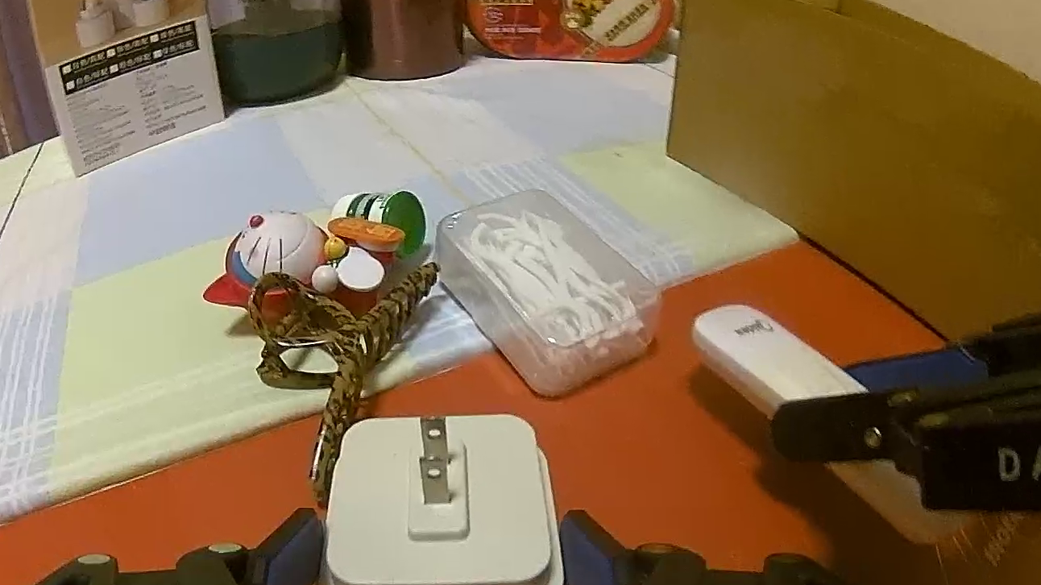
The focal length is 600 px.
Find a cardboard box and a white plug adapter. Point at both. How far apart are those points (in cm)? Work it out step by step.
Cardboard box: pixel (935, 169), depth ≈ 19.7 cm
White plug adapter: pixel (439, 522), depth ≈ 13.7 cm
Offset across the image ≈ 26.3 cm
Depth offset = 19.7 − 13.7 = 6.0 cm
Distance = √(offset across the image² + depth offset²) = √(26.3² + 6.0²) = 27.0 cm
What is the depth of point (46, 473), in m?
0.189
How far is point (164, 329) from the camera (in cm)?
24.6
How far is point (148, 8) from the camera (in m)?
0.336
